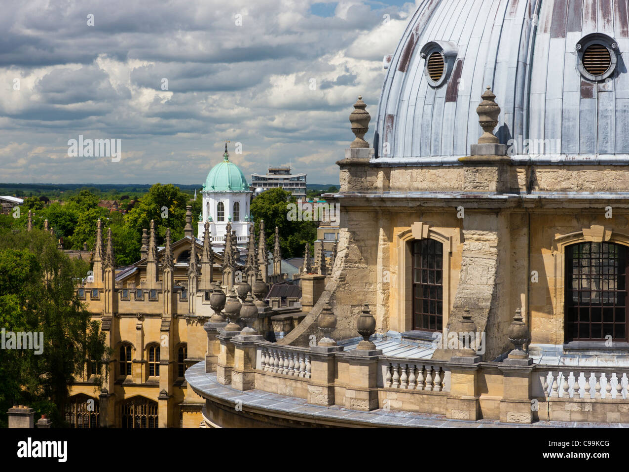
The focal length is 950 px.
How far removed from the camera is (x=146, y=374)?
57549 millimetres

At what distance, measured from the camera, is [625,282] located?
988 inches

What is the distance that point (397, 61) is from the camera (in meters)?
29.2

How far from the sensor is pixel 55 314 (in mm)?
49357

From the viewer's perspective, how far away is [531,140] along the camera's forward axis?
25336 millimetres

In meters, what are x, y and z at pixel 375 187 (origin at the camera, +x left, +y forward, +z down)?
(-1.77, 27.64, -1.42)

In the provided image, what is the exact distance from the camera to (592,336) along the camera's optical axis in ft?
83.4

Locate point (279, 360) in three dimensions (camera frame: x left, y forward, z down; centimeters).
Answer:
(90, 2469, 325)

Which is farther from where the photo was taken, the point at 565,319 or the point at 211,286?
the point at 211,286

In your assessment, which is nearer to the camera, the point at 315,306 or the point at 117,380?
the point at 315,306

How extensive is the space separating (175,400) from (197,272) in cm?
785

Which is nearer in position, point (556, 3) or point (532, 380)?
point (532, 380)

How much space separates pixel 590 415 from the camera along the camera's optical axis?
21.1 metres

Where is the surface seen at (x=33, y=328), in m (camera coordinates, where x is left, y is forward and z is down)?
(13.71, 46.11, 4.51)

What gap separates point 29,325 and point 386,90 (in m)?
24.8

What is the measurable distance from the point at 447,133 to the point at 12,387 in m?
19.9

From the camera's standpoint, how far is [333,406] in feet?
75.7

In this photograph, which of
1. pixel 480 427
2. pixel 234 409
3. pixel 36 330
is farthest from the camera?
pixel 36 330

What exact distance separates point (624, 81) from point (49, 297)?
33253 mm

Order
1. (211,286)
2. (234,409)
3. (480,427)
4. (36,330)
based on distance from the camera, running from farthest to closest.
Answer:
(211,286) → (36,330) → (234,409) → (480,427)

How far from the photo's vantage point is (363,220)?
2761cm

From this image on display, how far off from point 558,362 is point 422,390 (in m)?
4.49

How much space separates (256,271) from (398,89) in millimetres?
30853
